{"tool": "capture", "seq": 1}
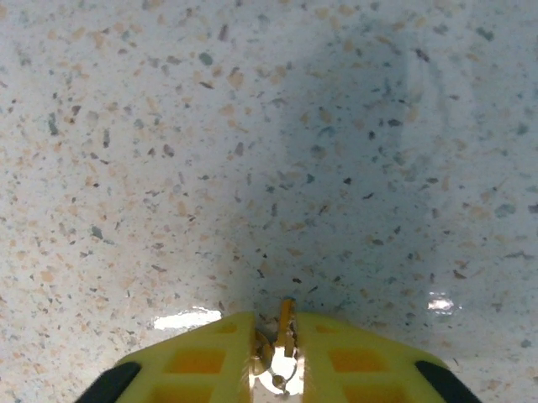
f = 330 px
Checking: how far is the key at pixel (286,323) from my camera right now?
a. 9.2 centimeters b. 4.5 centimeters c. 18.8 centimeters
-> a
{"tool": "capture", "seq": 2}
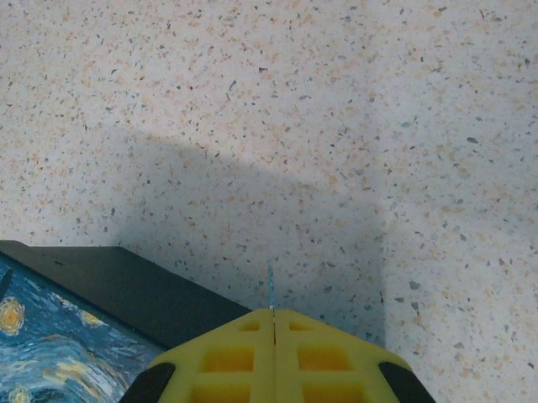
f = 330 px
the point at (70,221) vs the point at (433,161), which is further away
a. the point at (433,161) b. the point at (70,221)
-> b
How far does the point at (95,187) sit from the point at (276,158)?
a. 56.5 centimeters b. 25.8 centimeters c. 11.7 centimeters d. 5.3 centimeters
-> c
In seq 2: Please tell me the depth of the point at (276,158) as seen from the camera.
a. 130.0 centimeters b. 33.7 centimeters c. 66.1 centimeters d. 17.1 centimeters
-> d
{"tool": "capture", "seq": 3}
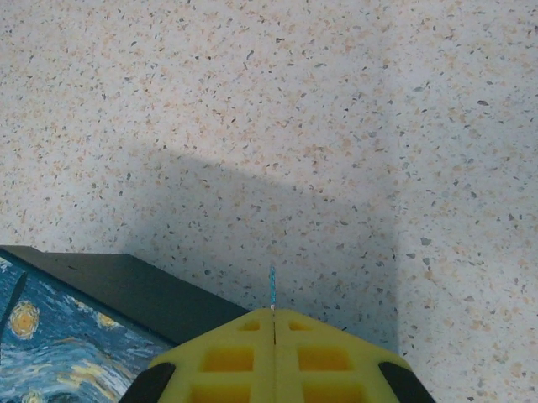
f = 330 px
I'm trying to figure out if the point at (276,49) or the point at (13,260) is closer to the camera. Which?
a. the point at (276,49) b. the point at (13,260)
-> b
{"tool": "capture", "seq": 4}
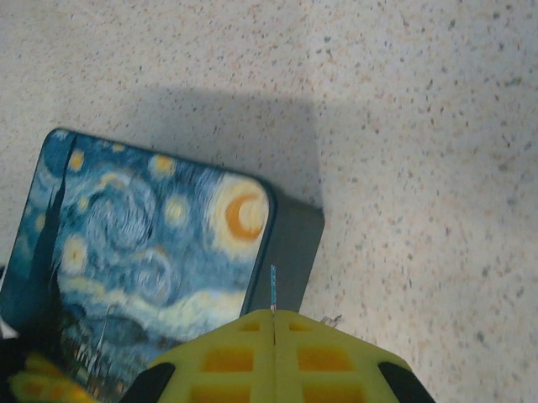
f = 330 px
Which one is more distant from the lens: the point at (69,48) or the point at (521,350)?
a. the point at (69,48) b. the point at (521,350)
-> a
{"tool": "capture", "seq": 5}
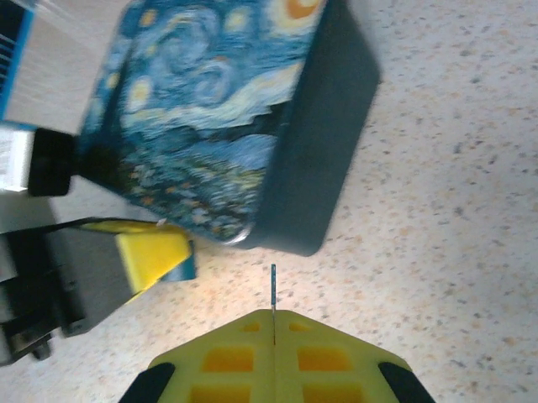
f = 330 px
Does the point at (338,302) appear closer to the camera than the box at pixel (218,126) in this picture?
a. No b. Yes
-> a
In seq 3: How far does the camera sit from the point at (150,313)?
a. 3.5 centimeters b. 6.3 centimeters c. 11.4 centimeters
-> c
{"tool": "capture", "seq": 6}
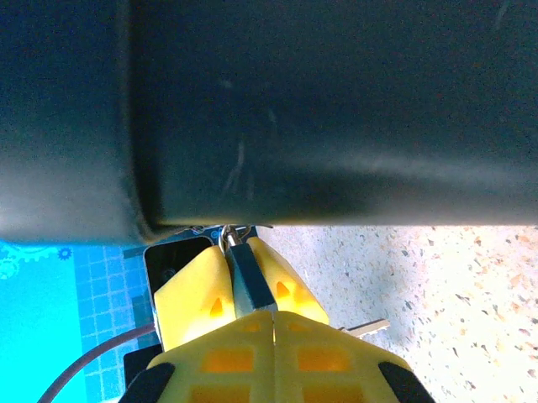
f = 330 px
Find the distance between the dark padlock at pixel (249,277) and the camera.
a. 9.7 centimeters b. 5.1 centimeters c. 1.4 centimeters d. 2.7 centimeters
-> a
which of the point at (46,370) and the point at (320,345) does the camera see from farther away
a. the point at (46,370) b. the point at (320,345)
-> a
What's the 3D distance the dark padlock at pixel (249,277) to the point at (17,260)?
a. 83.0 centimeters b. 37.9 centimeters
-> a
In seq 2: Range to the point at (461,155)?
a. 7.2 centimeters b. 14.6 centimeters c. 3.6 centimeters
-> b
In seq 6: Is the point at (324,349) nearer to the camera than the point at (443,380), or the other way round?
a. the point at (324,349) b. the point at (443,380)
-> a
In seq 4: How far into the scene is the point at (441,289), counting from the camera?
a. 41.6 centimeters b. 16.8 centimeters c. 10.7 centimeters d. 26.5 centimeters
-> b
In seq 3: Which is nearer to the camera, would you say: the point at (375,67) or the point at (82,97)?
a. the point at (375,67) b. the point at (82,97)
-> a
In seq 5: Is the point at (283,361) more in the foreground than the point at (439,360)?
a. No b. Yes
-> b
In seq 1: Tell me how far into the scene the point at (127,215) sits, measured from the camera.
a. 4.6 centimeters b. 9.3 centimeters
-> b
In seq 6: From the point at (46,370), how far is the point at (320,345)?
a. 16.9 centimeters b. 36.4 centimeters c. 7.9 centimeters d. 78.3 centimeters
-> d
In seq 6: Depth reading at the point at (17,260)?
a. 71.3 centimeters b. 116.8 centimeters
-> a
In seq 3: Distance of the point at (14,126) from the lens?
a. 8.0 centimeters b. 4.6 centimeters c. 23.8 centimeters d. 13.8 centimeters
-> c
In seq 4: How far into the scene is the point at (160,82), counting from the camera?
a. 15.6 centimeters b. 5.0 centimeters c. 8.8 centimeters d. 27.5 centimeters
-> d
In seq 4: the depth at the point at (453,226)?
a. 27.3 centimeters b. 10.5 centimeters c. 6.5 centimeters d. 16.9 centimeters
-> d
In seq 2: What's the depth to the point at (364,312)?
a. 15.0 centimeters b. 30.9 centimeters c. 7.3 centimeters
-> a
